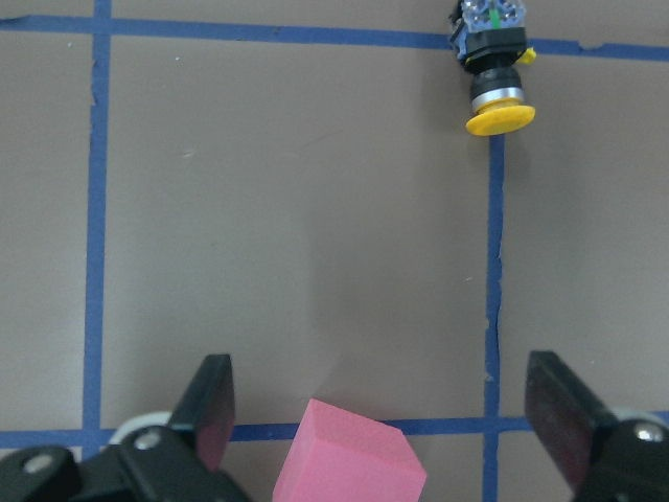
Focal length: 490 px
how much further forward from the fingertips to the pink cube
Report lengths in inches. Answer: about 2.3 inches
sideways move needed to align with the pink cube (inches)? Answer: left 0.4 inches
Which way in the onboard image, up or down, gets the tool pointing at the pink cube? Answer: down
